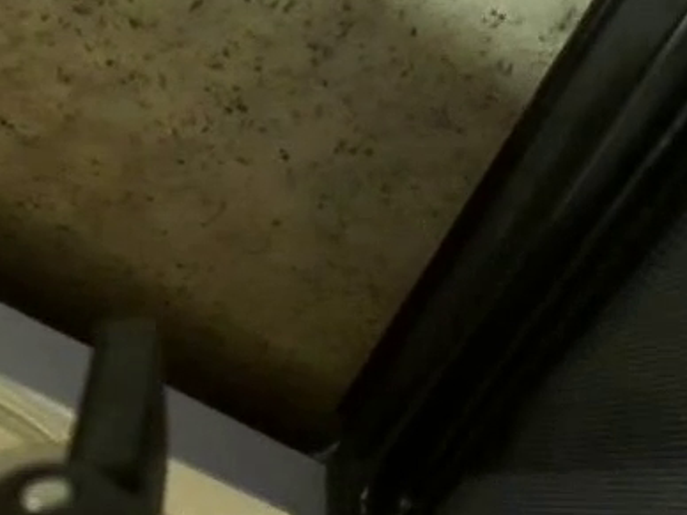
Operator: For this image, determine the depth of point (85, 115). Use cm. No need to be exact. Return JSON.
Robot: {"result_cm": 41}
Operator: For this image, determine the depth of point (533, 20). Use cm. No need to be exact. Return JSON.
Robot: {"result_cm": 39}
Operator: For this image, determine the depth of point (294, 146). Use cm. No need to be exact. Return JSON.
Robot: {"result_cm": 42}
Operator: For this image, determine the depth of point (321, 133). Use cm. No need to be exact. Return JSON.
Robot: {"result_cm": 42}
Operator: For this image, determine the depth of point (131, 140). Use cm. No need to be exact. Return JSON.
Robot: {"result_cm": 42}
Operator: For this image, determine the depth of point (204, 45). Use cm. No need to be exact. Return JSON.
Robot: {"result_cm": 39}
